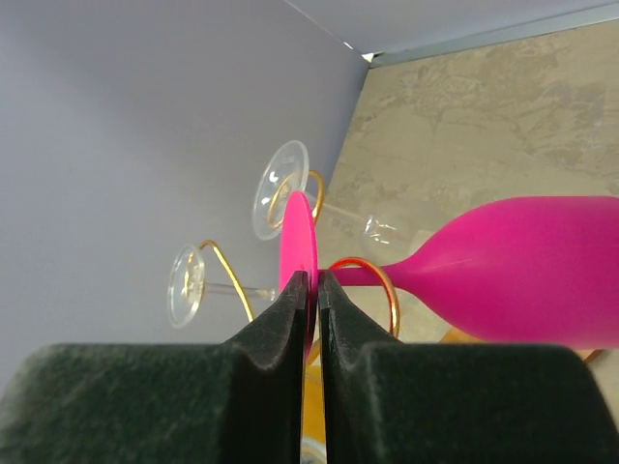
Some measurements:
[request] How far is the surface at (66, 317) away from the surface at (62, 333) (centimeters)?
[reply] Straight line: 2.8 centimeters.
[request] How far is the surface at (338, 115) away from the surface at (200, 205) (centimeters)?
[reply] Straight line: 34.5 centimeters.
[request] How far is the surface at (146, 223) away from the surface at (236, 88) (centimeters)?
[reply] Straight line: 28.5 centimeters.
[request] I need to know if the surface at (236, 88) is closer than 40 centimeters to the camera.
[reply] No
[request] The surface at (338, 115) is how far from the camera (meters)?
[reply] I'd say 0.801 meters.
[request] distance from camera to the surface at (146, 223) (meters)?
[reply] Estimated at 0.647 meters.
